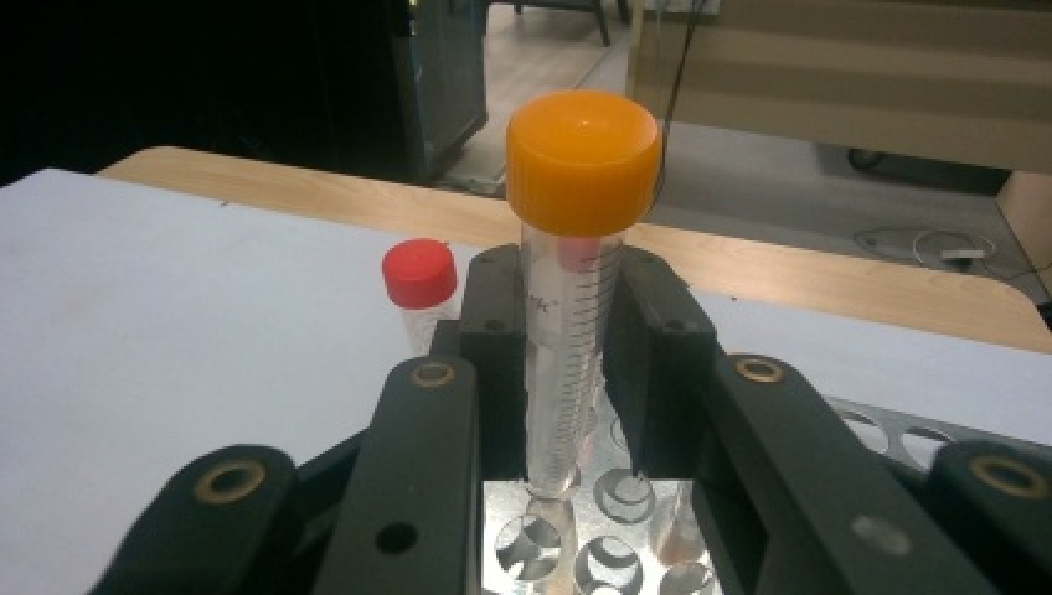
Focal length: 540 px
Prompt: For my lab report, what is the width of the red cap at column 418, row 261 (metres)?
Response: Around 0.020 metres, I'd say.

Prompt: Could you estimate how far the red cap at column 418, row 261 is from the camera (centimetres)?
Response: 15.7 centimetres from the camera.

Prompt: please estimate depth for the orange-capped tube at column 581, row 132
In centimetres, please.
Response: About 6.5 centimetres.

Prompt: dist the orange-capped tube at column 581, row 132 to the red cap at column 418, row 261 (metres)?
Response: The distance is about 0.100 metres.

